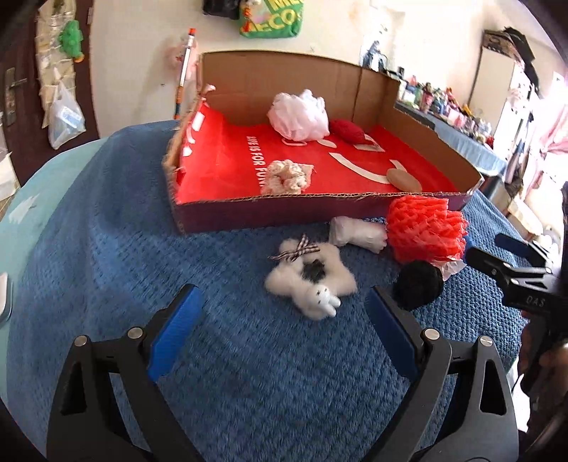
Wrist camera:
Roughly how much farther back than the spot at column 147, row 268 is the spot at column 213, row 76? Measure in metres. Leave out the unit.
0.14
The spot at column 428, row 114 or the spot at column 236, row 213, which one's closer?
spot at column 236, row 213
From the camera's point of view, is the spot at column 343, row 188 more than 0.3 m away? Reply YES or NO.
NO
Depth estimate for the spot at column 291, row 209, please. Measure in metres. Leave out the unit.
0.17
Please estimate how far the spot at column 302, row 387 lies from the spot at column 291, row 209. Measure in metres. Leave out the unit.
0.12
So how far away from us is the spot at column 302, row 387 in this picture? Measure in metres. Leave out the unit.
0.10
